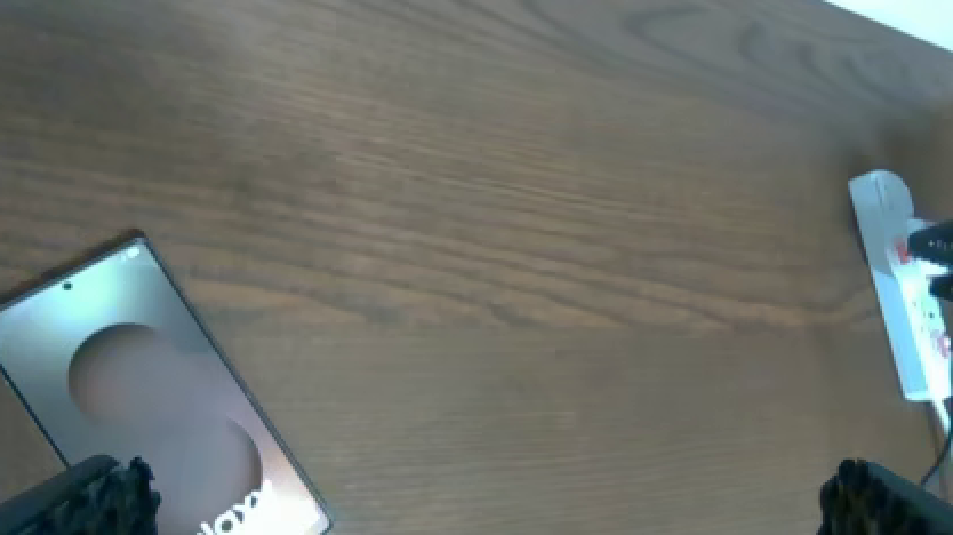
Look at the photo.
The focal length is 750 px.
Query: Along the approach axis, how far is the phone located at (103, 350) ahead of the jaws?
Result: 0.194 m along the approach axis.
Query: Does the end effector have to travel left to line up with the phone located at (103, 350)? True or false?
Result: True.
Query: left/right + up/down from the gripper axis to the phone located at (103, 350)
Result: You'd move 0.166 m left and 0.112 m down.
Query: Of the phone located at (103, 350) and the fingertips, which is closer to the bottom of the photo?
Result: The fingertips are nearer the bottom of the photo than the phone located at (103, 350).
